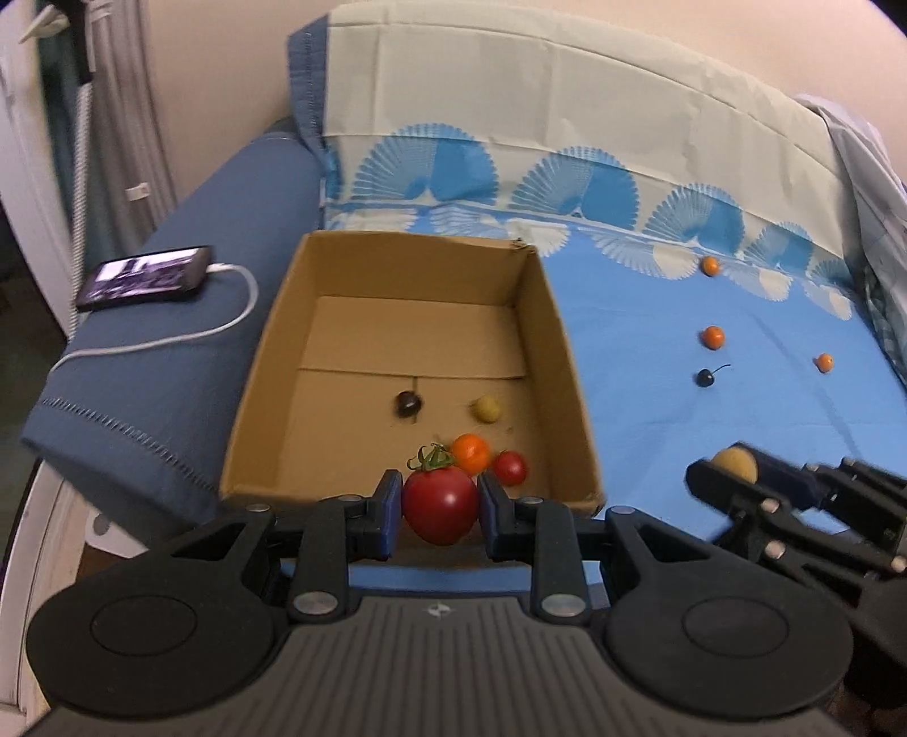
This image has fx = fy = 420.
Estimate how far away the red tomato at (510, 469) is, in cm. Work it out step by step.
True size ≈ 3.5 cm
Edge pixels: (502, 452), (518, 485)
Apparent size = sqrt((518 - 502)^2 + (485 - 452)^2) = 37 px
Distance = focal length * true size / apparent size = 420 * 3.5 / 37 = 39.7 cm
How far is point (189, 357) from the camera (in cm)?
32.4
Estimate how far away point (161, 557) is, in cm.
6.3
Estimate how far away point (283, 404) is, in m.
0.406
